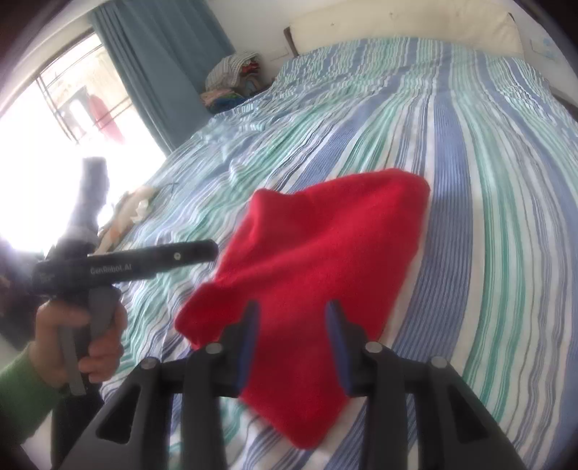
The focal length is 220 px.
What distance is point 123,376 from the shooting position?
0.693 feet

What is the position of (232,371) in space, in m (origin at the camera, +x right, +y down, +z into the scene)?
(-0.021, 0.045, 0.069)

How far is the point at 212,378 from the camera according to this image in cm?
6.4

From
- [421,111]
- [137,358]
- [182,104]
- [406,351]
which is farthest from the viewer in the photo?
[182,104]

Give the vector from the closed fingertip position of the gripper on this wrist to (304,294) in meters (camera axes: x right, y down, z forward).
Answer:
(0.009, -0.001, 0.032)

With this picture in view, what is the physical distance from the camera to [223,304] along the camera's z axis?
0.18 meters

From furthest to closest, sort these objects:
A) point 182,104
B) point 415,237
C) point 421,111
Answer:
point 182,104 → point 421,111 → point 415,237

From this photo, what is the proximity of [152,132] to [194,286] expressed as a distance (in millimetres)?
1559

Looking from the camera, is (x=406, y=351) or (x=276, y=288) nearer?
(x=406, y=351)

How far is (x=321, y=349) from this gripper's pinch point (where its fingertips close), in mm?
39

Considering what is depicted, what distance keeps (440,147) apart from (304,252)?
0.875 ft

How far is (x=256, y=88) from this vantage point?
1.81 m

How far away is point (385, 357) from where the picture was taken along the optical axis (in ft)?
0.23

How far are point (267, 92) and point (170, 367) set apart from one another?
1.54 meters

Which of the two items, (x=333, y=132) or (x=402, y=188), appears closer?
(x=402, y=188)

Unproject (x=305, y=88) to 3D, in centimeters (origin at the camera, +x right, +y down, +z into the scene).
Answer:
(7.5, -75.8, 87.0)

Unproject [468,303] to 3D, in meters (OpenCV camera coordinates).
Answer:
(0.141, 0.045, 0.129)

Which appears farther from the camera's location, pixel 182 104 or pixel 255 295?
pixel 182 104

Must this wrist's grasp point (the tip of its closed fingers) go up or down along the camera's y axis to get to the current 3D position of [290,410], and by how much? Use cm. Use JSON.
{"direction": "down", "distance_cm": 7.0}

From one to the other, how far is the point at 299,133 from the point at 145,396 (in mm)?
523

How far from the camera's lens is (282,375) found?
0.13m

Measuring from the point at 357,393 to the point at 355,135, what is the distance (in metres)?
0.40

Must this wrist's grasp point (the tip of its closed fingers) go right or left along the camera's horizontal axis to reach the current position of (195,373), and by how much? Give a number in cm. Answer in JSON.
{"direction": "left", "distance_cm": 3.4}

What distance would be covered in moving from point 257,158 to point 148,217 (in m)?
0.36

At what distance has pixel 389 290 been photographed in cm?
15.3

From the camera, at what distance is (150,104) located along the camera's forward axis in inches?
44.74

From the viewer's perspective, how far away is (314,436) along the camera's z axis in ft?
0.34
